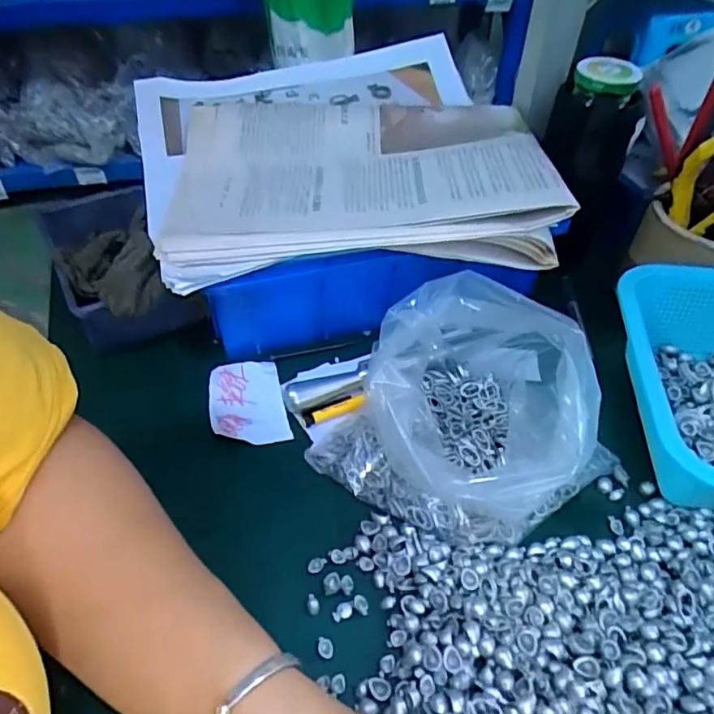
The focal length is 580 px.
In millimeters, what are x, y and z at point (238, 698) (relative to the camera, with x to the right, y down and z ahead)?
(-45, 129, 221)

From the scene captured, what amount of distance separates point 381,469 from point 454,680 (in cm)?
12.7

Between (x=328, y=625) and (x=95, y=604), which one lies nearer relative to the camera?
(x=95, y=604)

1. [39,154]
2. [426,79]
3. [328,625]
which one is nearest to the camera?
[328,625]

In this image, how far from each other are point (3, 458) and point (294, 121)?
41.3 cm

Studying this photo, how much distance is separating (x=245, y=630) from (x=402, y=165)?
0.35 m

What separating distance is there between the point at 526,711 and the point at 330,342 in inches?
11.09

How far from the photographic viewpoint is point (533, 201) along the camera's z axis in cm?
38.0

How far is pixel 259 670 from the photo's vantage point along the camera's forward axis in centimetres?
23.1

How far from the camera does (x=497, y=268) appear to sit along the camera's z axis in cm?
42.2

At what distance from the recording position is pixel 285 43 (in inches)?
78.83

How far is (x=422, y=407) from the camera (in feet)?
1.10

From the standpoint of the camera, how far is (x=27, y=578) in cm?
25.0

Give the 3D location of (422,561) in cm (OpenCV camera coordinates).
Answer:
(3.8, 12.0, 34.3)

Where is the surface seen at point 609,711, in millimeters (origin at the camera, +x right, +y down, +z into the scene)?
(127, 178, 294)

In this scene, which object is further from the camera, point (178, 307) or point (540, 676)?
point (178, 307)

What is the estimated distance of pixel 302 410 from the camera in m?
0.42

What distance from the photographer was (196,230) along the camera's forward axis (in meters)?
0.41

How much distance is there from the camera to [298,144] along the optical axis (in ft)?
1.64

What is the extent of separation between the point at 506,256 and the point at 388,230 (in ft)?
0.28

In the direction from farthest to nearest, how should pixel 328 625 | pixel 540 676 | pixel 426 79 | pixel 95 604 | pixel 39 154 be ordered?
1. pixel 39 154
2. pixel 426 79
3. pixel 328 625
4. pixel 540 676
5. pixel 95 604

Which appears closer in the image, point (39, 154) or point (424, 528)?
point (424, 528)

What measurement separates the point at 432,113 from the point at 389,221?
167 mm
